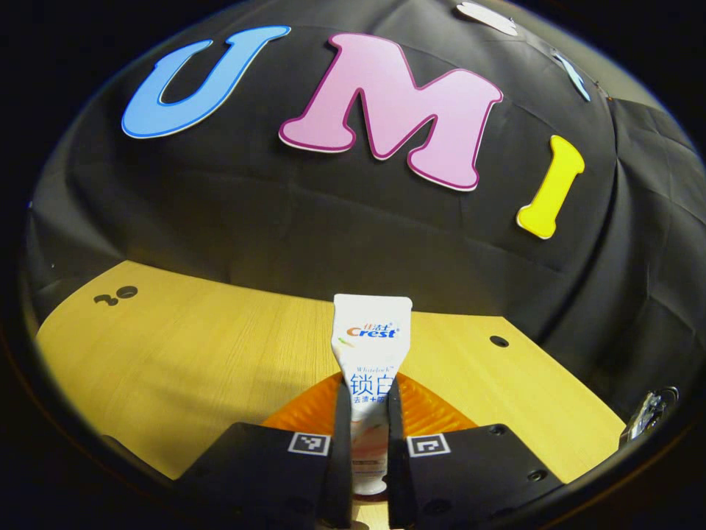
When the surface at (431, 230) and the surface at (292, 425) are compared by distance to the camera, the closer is the surface at (292, 425).
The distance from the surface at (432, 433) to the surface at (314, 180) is 369 millimetres.
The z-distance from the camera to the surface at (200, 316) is 327 millimetres.
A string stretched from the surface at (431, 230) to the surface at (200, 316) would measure 442 millimetres.
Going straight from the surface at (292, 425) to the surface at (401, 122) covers 415 millimetres.
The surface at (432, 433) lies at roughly 68 millimetres from the camera.
